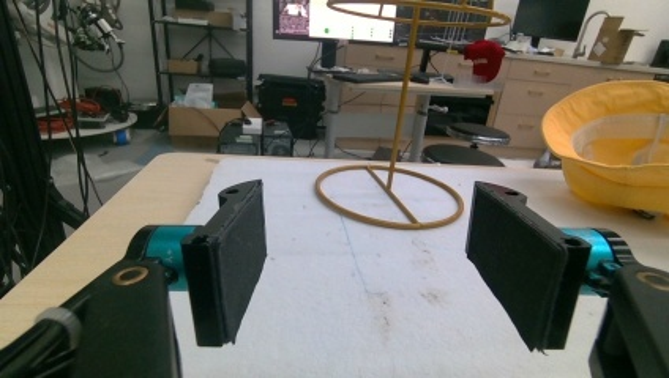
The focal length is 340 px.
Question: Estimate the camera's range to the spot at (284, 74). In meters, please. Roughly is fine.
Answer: 3.02 m

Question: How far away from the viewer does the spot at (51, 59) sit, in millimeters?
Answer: 2124 mm

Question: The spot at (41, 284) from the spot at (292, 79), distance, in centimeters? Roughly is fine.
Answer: 263 cm

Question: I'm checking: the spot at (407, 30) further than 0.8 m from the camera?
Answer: Yes

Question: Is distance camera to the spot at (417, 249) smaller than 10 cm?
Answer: No

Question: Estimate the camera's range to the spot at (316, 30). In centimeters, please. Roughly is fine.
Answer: 165 cm

